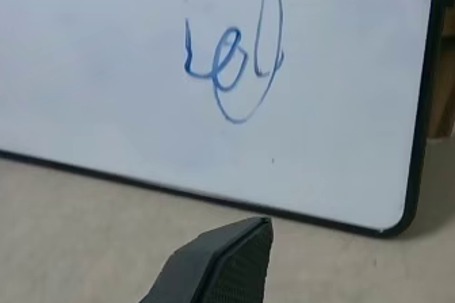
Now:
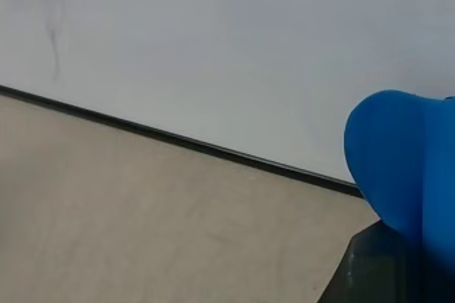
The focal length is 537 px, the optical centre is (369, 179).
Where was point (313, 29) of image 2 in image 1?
[136, 87]
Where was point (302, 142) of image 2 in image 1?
[131, 163]
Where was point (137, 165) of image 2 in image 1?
[12, 187]
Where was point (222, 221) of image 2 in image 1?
[72, 216]
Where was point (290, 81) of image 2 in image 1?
[123, 120]
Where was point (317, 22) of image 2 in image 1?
[138, 82]
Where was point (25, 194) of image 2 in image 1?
out of view
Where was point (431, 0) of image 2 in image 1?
[195, 69]
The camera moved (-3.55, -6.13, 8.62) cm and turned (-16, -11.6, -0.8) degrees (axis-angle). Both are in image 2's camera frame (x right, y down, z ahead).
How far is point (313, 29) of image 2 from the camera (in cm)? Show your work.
Match in image 1: (136, 87)
Lens distortion: small
With the camera's turn undone = (136, 87) rotated by (16, 11.6, 0.8) degrees = (244, -71)
Disparity in y = -71 - 29 = -100 px
Pixels from centre = -71 - 179 = -250 px
Depth = (focal length * move down - pixels from centre * move ahead) / disparity = (537 * (-6.13) - (-250) * 8.62) / (-100) = (-3291.81 - (-2155)) / (-100) = -1136.81 / (-100) = 11.4 cm
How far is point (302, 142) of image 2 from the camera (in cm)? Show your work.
Match in image 1: (131, 163)
Lens distortion: small
With the camera's turn undone = (131, 163) rotated by (16, 11.6, 0.8) degrees = (246, 11)
Disparity in y = 11 - 142 = -131 px
Pixels from centre = 11 - 179 = -168 px
Depth = (focal length * move down - pixels from centre * move ahead) / disparity = (537 * (-6.13) - (-168) * 8.62) / (-131) = (-3291.81 - (-1448.16)) / (-131) = -1843.65 / (-131) = 14.1 cm
